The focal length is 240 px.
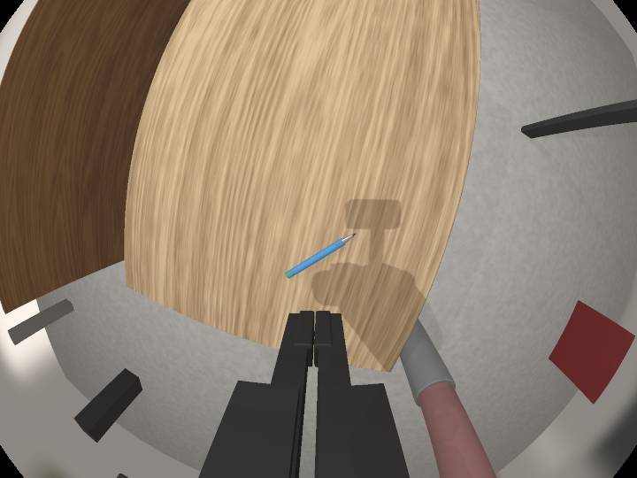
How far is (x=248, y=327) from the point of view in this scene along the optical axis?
0.37m

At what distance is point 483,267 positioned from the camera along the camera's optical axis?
1207 mm

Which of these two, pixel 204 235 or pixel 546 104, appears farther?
pixel 546 104

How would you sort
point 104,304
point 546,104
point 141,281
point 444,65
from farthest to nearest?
point 104,304 > point 546,104 > point 141,281 > point 444,65

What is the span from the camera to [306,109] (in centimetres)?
29.5

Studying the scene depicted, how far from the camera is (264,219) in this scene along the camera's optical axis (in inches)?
13.02

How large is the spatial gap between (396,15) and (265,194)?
0.37 m

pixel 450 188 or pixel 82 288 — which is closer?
pixel 450 188

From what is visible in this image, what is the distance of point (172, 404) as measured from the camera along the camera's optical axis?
5.616ft

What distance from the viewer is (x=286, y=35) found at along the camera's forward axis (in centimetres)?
27.0

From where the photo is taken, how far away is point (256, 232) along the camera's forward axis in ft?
1.10

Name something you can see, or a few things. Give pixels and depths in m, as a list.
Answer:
- pen (318, 256): 0.325 m

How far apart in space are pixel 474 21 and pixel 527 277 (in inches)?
66.06

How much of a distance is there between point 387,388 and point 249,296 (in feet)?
5.21

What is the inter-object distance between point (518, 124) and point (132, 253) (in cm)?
192.3

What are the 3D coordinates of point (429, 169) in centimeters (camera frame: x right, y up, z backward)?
(15.7, 9.8, -29.9)

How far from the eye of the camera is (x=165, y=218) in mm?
343

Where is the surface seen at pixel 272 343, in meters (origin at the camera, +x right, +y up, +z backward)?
(-0.080, -0.181, -0.374)
